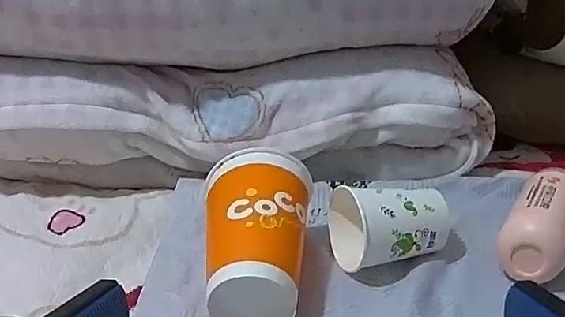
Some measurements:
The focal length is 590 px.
Prompt: Is it wrong to say that the pink cup at (541, 225) sits right of the orange cup at (256, 190) from the camera's point of view?
Response: no

Prompt: Which way, right or left in the camera's view, would the pink cup at (541, 225) move if kicked on the side turned toward the white paper cup at (374, 225)?
Response: right

Prompt: Does moving the orange cup at (256, 190) rightward, as the camera sees it, eat into the gap between it and the white paper cup at (374, 225)?
Response: yes

